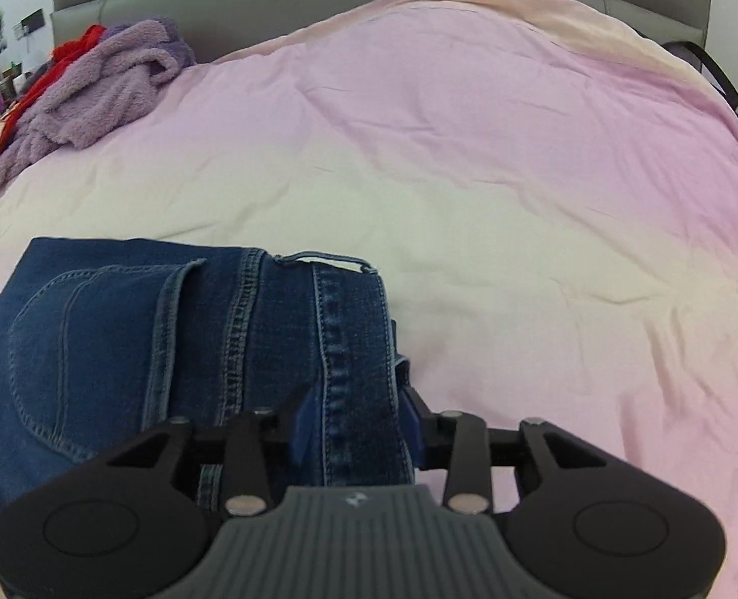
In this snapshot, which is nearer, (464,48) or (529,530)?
(529,530)

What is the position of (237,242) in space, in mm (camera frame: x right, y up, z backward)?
(-106, 47, -296)

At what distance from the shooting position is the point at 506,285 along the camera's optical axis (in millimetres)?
280

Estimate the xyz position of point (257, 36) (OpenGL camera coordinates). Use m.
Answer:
(-0.226, 0.547, -0.626)

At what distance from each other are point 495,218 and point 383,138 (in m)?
0.151

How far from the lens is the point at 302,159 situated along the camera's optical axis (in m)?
0.369

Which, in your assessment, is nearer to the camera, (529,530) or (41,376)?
(529,530)

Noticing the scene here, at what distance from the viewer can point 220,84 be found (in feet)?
1.594

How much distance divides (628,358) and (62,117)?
2.529ft

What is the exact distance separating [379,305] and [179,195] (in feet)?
0.849

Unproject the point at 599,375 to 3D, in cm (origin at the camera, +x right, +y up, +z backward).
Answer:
(16.7, -5.4, -23.6)

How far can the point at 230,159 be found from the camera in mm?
374

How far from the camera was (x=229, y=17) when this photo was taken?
2.000 ft

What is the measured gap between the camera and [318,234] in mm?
303

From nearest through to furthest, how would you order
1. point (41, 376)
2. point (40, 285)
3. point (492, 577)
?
point (492, 577)
point (41, 376)
point (40, 285)

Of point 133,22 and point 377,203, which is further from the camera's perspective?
point 133,22

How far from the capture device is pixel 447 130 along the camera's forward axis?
1.253 feet

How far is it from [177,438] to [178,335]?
0.420 ft

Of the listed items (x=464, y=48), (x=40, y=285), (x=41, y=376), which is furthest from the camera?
(x=464, y=48)

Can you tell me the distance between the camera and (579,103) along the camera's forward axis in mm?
392

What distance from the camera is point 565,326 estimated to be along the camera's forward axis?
0.856 feet

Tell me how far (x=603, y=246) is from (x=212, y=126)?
1.532ft

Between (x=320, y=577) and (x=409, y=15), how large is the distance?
0.637m
